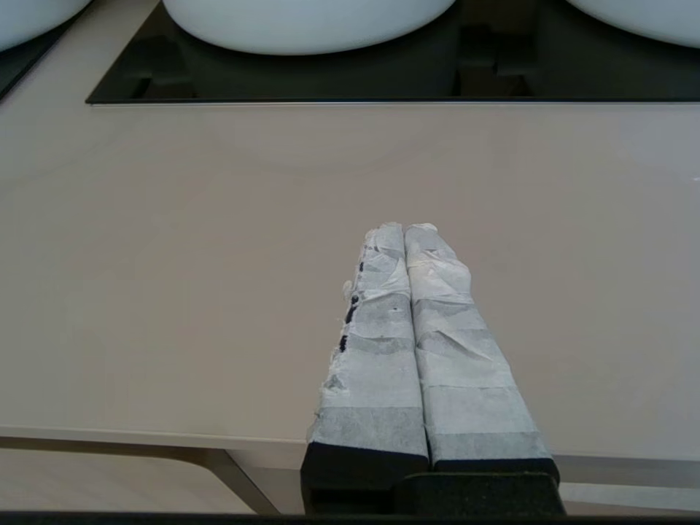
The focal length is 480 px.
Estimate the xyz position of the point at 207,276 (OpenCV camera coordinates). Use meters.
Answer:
(-0.086, 0.009, 0.289)

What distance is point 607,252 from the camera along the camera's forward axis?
0.912 feet

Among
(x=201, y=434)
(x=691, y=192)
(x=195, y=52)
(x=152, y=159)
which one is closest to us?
(x=201, y=434)

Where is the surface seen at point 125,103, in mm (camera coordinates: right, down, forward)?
(-196, -138, 418)

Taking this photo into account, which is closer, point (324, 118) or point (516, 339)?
point (516, 339)

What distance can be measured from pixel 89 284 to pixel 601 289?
0.303 m

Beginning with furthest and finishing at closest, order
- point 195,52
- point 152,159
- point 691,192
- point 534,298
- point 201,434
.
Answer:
1. point 195,52
2. point 152,159
3. point 691,192
4. point 534,298
5. point 201,434

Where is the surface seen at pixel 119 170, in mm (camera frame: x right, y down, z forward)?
(-173, -69, 360)

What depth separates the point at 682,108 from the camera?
1.186 feet

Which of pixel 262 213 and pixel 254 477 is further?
pixel 262 213

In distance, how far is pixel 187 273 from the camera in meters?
0.291

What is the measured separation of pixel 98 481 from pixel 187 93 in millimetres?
315

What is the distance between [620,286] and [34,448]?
12.59 inches

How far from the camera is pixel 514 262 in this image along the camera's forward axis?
0.279 m

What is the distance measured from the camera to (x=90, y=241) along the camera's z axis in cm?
31.5

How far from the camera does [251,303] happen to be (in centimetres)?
27.3

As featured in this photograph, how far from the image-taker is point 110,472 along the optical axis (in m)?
0.239

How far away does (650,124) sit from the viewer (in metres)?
0.352

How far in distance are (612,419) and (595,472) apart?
0.026m

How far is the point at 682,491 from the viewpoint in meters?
0.204

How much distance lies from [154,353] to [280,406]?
7.9 cm

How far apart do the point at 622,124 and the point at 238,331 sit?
1.048 feet

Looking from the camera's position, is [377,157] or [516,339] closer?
[516,339]
